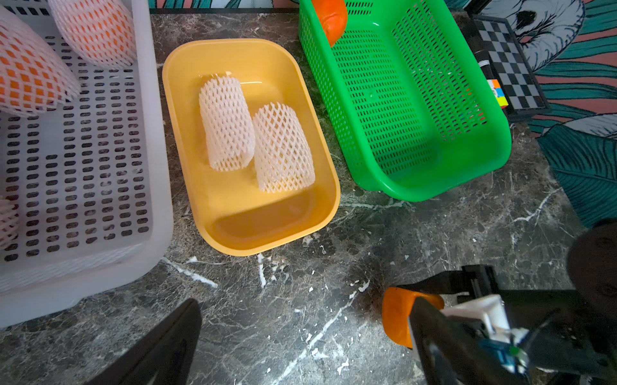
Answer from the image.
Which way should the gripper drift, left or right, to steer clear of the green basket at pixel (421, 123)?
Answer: left
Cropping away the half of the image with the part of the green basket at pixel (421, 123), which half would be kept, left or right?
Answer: left
